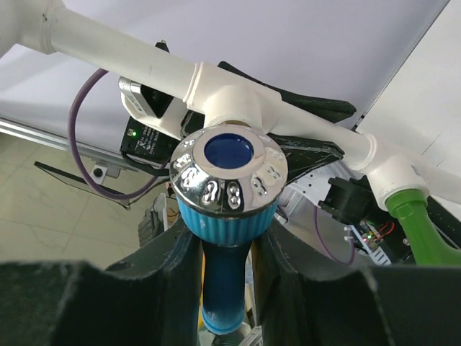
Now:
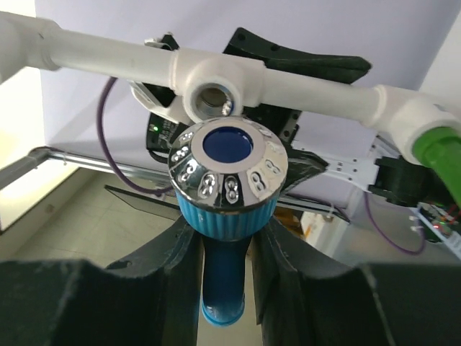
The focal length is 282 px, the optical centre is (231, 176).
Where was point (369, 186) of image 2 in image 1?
[319, 201]
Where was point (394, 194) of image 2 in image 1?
[340, 213]
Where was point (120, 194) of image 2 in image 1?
[51, 173]
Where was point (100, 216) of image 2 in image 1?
[9, 174]
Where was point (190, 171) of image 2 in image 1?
moved
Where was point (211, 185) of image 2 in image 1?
moved
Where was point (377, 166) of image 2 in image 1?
[330, 185]
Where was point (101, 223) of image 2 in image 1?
[9, 182]
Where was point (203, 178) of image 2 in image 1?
moved
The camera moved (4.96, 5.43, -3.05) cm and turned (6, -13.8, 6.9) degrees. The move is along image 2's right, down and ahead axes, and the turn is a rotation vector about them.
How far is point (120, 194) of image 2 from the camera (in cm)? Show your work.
Same point in image 1: (51, 173)
Lens distortion: small
With the camera's turn undone = (51, 173) rotated by (-6, 13.8, -6.9) degrees = (137, 217)
Parallax in y = 217 − 194 = 23 px
Pixels from centre = 217 − 176 = 41 px
Depth = (focal length × move down − pixels from centre × move ahead) / parallax = (282 × 5.43 − 41 × (-3.05)) / 23 = (1531.26 − (-125.05)) / 23 = 1656.31 / 23 = 72.0 cm
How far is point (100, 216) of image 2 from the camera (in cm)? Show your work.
Same point in image 1: (9, 174)
Lens distortion: small
With the camera's turn undone = (9, 174) rotated by (-6, 13.8, -6.9) degrees = (104, 221)
Parallax in y = 221 − 216 = 5 px, too small to triangulate
Estimated depth ≈ 327.6 cm
